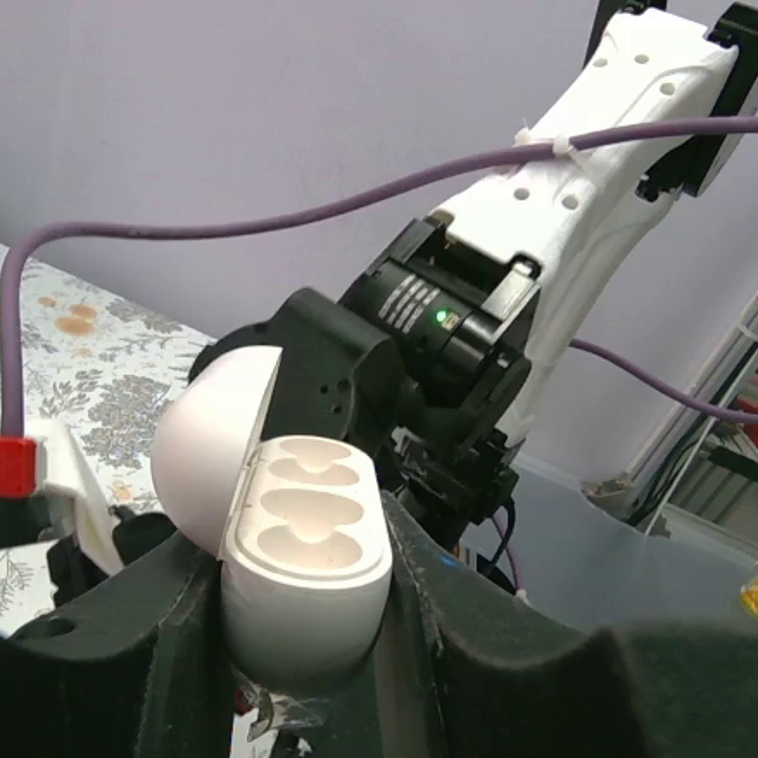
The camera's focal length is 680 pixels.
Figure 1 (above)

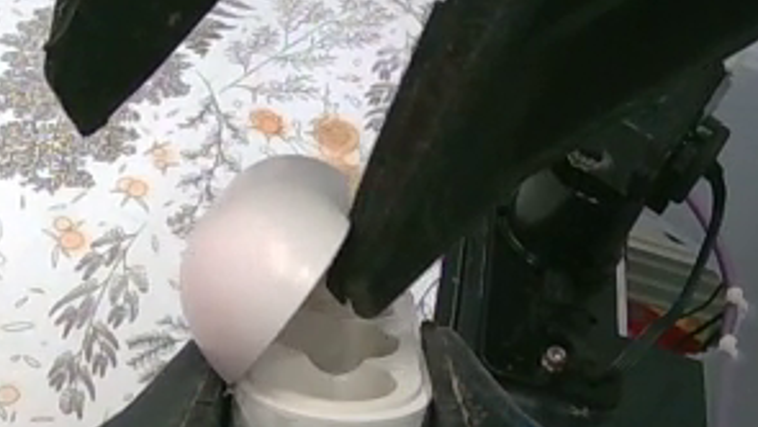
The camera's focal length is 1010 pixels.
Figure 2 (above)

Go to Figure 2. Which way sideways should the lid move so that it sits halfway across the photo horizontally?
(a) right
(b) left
(a) right

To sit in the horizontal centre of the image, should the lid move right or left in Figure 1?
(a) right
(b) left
(a) right

